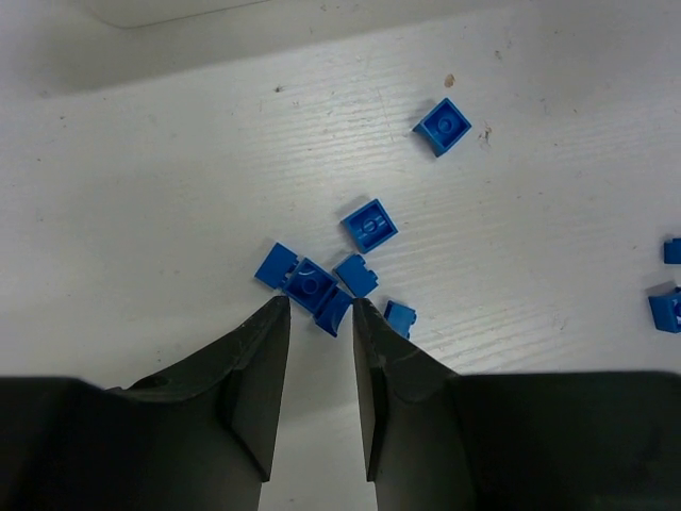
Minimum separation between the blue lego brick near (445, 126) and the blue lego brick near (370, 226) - 3 cm
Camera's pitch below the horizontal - 83°
